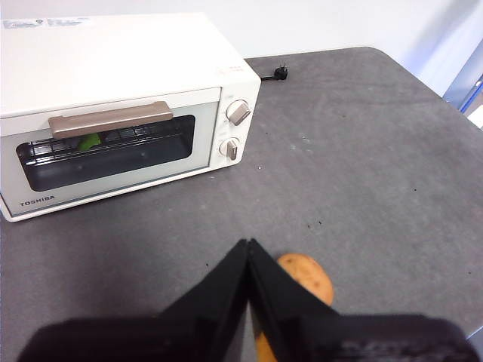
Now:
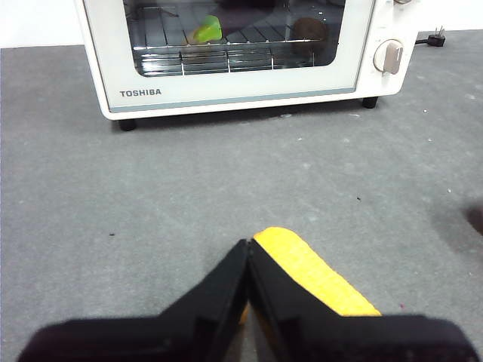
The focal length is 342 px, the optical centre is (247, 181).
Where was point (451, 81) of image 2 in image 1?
[283, 129]
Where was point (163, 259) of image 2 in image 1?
hidden
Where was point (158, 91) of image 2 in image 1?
[52, 197]
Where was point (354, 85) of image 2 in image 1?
[207, 163]
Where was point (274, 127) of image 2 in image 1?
[150, 199]
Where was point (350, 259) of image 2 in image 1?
hidden
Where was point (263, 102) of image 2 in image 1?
[140, 186]
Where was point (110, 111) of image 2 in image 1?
[12, 216]
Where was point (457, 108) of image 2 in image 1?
[281, 161]
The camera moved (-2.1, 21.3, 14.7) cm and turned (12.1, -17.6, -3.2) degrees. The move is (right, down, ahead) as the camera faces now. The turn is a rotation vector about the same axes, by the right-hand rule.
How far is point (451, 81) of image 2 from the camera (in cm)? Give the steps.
Match in image 1: (283, 129)
Lens distortion: small
Without the rotation = (283, 129) rotated by (-12.1, 17.6, 3.2) degrees = (397, 206)
Disparity in y = 206 - 81 = 125 px
Pixels from centre = 206 - 181 = 25 px
Depth = (focal length · move down - pixels from centre · move ahead) / disparity = (342 · 21.3 - 25 · 14.7) / 125 = (7284.6 - 367.5) / 125 = 6917.1 / 125 = 55.3 cm
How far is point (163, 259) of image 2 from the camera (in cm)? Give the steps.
Match in image 1: hidden, so can't triangulate
Depth by eye ≈ 26.1 cm
